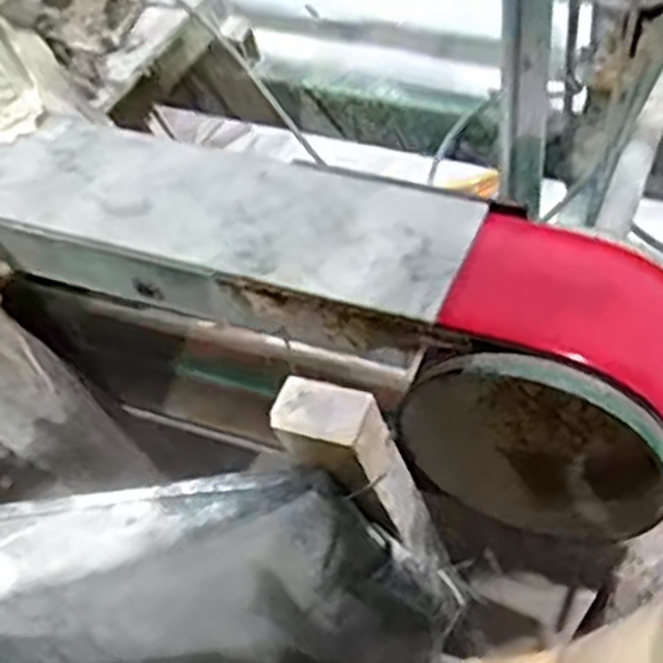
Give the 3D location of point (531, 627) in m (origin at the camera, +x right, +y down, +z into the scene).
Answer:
(0.315, 0.469, 1.312)

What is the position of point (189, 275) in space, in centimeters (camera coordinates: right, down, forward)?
(-12.3, -4.7, 80.1)

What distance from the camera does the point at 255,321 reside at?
31.77 inches

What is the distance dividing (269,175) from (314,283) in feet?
0.530

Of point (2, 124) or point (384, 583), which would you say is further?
point (2, 124)

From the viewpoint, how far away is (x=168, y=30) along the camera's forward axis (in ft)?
3.984

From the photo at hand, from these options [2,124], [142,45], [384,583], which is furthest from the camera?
[142,45]

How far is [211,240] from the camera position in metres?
0.821

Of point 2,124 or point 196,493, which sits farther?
point 2,124

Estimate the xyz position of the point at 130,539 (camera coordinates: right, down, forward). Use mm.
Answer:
(-170, 180, 757)

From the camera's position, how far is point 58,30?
1.057m

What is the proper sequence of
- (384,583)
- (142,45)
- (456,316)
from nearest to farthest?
(456,316) < (384,583) < (142,45)

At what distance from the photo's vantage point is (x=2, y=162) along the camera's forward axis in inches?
35.35

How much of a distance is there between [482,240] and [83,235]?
0.363 metres

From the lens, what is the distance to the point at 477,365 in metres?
0.703

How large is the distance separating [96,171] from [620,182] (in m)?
0.564

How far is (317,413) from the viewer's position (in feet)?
2.286

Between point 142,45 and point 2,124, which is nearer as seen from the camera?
point 2,124

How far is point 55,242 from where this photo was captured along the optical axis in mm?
855

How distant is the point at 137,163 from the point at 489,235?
36.4cm

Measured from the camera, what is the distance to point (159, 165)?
0.899 metres

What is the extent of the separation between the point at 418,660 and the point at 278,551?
26.5 centimetres

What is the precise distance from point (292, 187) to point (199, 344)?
0.317 meters
